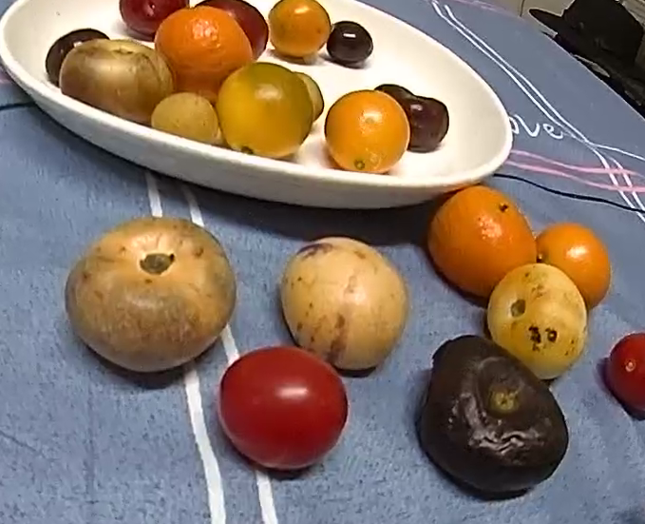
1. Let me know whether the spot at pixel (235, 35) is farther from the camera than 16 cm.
yes
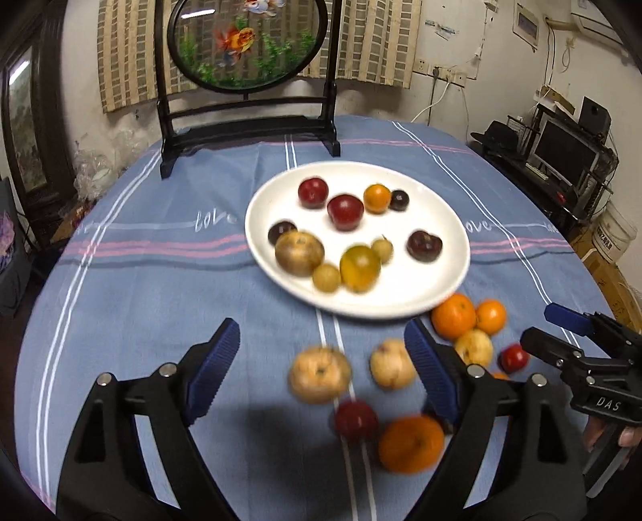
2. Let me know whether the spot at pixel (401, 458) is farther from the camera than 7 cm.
yes
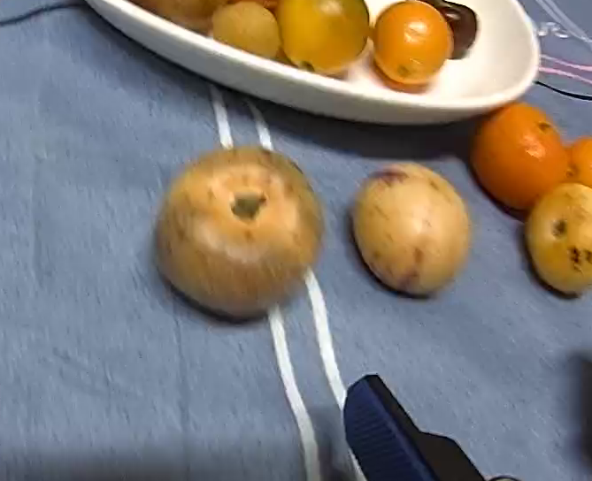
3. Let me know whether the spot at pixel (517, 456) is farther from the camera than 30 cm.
no
